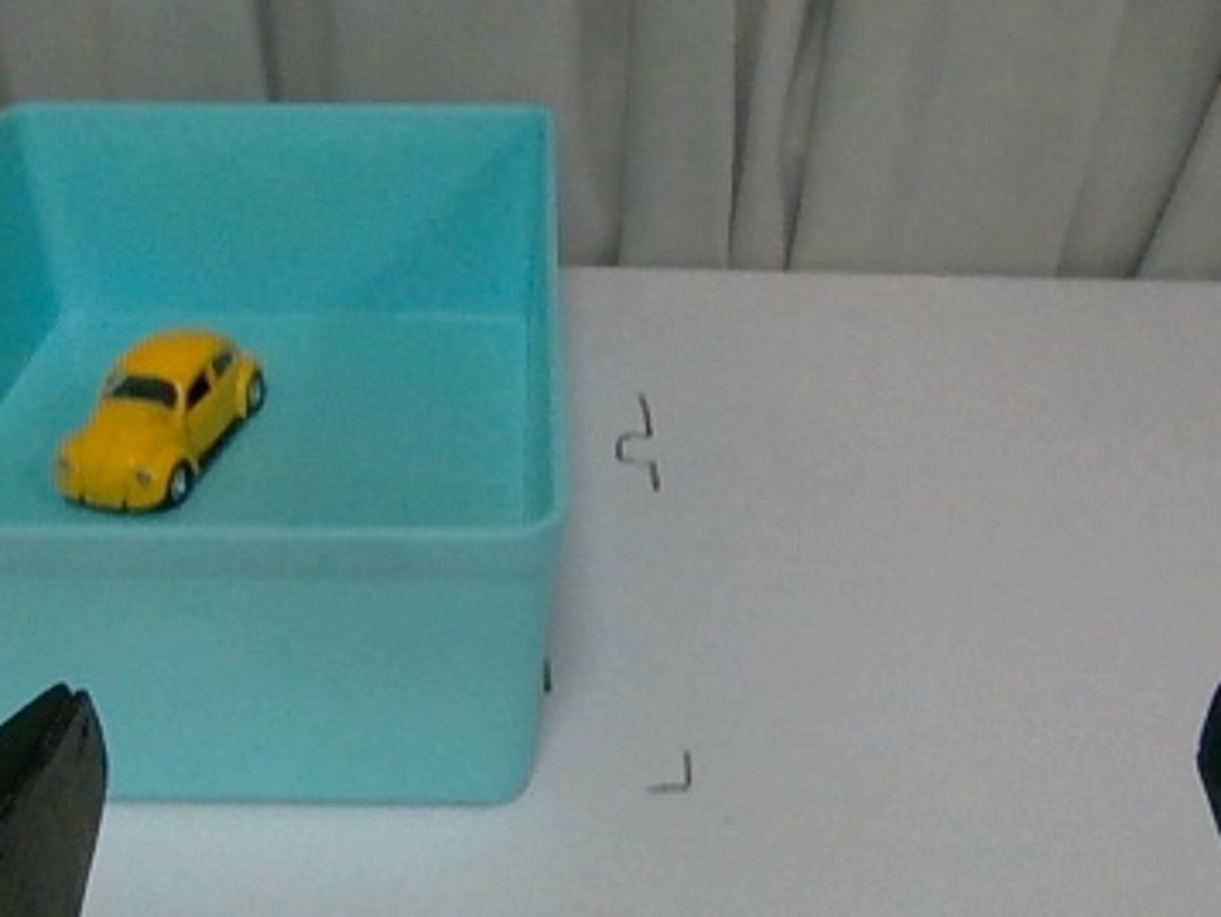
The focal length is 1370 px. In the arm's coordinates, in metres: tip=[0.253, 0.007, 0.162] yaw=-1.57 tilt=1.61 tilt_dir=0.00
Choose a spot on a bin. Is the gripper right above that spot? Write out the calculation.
Bin: pixel (446, 679)
Spot straight below the gripper: below the picture
Gap right in the picture ≈ -0.021 m
Gap up in the picture ≈ 0.210 m
Picture right, in the arm's axes = (cos(yaw), sin(yaw)) = (cos(-1.57), sin(-1.57)) = (0.001, -1.000)
Picture up, in the arm's axes = (-sin(yaw), cos(yaw)) = (1.000, 0.001)
Move = gap right * picture right + gap up * picture up = -0.021 * (0.001, -1.000) + 0.210 * (1.000, 0.001) = (0.210, 0.021) m
New position = tip + move = (0.253, 0.007) + (0.210, 0.021) = (0.463, 0.028) m
Distance to move = sqrt(0.210^2 + 0.021^2) = 0.211 m
Lined up (within 0.02 m)? 0.211 >= 0.02, so no
